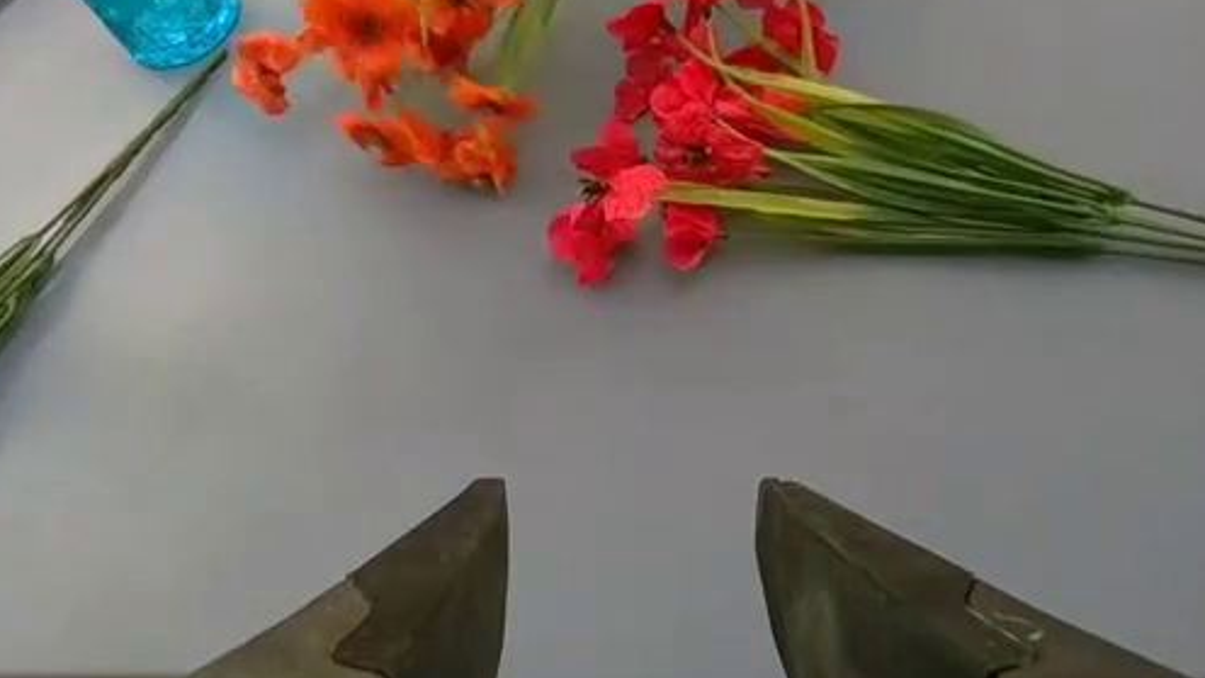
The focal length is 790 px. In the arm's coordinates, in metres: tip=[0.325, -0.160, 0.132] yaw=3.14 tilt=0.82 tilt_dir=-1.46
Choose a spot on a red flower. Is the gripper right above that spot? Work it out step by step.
Red flower: at (693, 229)
Going straight down, the gripper lands at: (660, 644)
Offset right in the picture ≈ 0.020 m
Offset up in the picture ≈ 0.134 m
Picture right, in the arm's axes = (cos(yaw), sin(yaw)) = (cos(3.14), sin(3.14)) = (-1.000, 0.002)
Picture up, in the arm's axes = (-sin(yaw), cos(yaw)) = (-0.002, -1.000)
Move = offset right · picture right + offset up · picture up = 0.020 · (-1.000, 0.002) + 0.134 · (-0.002, -1.000) = (-0.020, -0.134) m
Target = tip + move = (0.325, -0.160) + (-0.020, -0.134) = (0.305, -0.294) m
Length of the move = √((-0.020)² + (-0.134)²) = 0.135 m
Lined up (within 0.02 m)? 0.135 ≥ 0.02, so no
